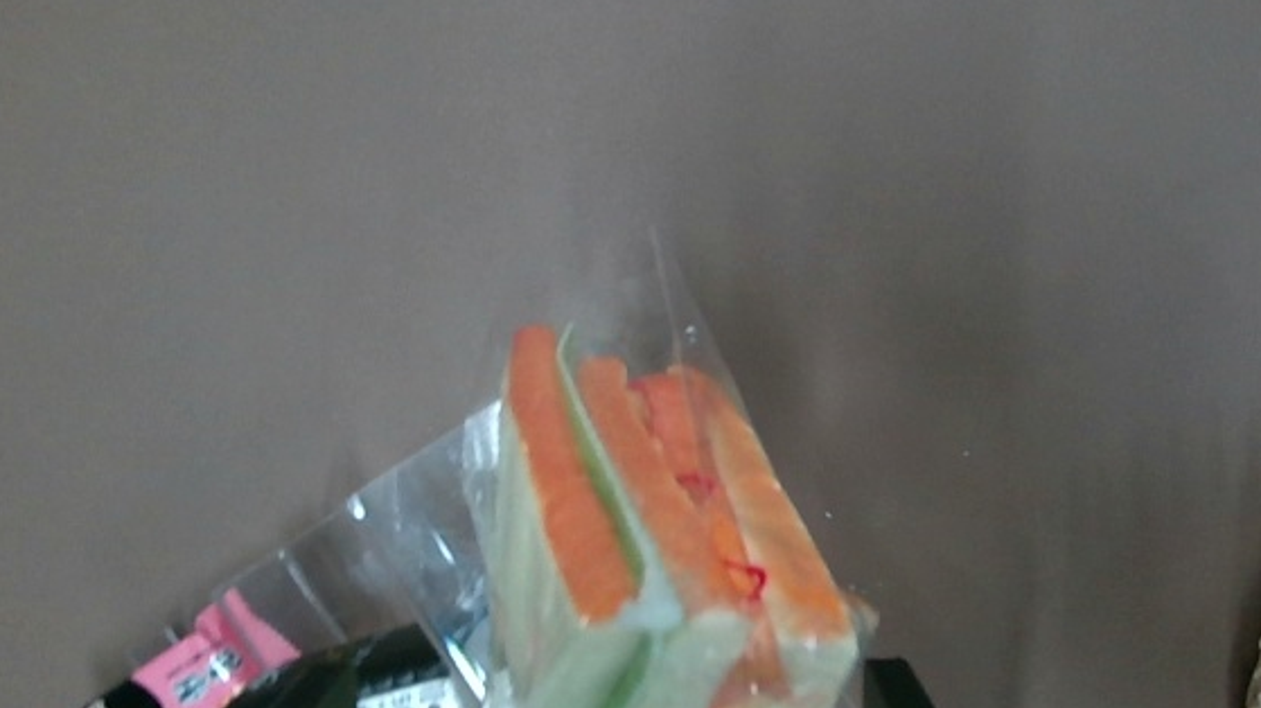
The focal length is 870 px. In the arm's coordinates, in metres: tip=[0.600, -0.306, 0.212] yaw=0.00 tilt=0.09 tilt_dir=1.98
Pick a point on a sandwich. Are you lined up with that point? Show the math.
Sandwich: pixel (641, 596)
Where the gripper would land: (618, 669)
Error right in the picture ≈ 0.007 m
Error up in the picture ≈ 0.023 m
Picture right, in the arm's axes = (cos(yaw), sin(yaw)) = (cos(0.00), sin(0.00)) = (1.000, 0.000)
Picture up, in the arm's axes = (-sin(yaw), cos(yaw)) = (0.000, 1.000)
Move = error right * picture right + error up * picture up = 0.007 * (1.000, 0.000) + 0.023 * (0.000, 1.000) = (0.007, 0.023) m
New position = tip + move = (0.600, -0.306) + (0.007, 0.023) = (0.607, -0.283) m
Distance to move = sqrt(0.007^2 + 0.023^2) = 0.024 m
Lined up (within 0.02 m)? 0.024 >= 0.02, so no
